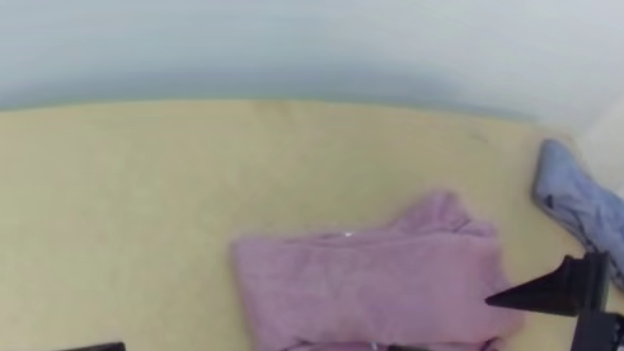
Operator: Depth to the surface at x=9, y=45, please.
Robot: Looks like 345 mm.
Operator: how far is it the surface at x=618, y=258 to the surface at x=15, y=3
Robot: Close to 829 mm.
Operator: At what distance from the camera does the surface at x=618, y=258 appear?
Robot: About 554 mm from the camera.
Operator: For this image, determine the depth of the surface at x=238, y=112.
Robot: 480 mm, roughly.
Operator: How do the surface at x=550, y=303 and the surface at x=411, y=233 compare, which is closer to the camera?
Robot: It looks like the surface at x=550, y=303 is nearer.
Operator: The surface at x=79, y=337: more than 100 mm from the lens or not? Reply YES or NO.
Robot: YES.
